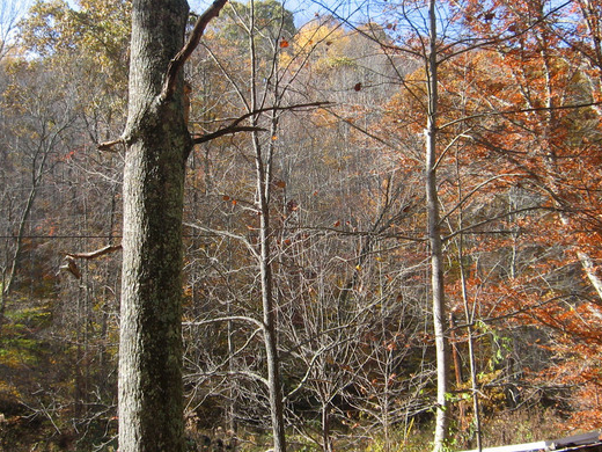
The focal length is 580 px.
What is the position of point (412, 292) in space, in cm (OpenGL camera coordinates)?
(245, -146, -1262)

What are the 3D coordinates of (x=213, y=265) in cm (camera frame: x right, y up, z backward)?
(-131, -60, -866)

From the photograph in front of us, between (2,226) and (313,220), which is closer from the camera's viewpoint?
(313,220)

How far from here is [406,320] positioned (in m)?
14.5

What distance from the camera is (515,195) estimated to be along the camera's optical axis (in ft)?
55.5

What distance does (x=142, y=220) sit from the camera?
11.2 ft

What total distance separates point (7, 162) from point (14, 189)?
4.22 metres

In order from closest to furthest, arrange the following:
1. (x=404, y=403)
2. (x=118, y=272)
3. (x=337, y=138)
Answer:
1. (x=404, y=403)
2. (x=118, y=272)
3. (x=337, y=138)

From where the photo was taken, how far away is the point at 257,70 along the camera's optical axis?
8.85 meters

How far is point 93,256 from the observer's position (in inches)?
148

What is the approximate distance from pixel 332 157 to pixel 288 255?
41.3 feet

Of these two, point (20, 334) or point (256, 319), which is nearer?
point (256, 319)

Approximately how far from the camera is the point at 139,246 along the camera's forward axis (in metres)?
3.37

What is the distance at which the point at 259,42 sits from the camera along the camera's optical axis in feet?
30.8

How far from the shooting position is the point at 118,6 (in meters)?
15.1

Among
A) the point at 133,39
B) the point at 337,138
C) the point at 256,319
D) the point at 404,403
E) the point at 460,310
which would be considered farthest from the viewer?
the point at 337,138

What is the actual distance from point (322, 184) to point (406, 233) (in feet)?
33.7

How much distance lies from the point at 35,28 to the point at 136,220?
18.3m

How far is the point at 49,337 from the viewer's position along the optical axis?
50.5 feet

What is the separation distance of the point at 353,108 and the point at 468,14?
6.67ft

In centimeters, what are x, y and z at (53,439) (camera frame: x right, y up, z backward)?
(-680, -587, -1587)

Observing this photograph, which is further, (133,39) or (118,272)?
(118,272)

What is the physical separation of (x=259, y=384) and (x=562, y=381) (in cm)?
544
